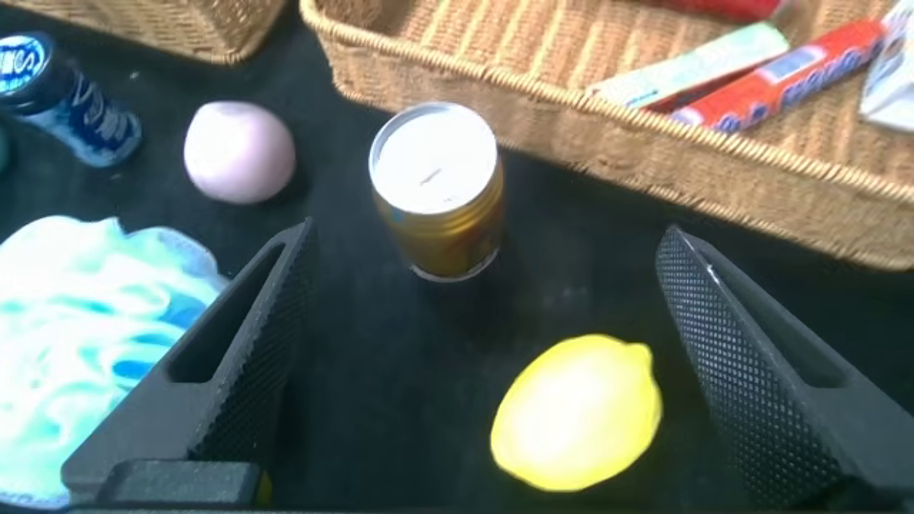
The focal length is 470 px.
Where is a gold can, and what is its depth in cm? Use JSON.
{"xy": [433, 162], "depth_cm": 21.5}
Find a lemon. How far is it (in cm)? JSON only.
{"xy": [576, 423], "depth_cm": 20.3}
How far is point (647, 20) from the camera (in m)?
0.333
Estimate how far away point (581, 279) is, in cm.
27.8
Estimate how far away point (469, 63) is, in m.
0.256
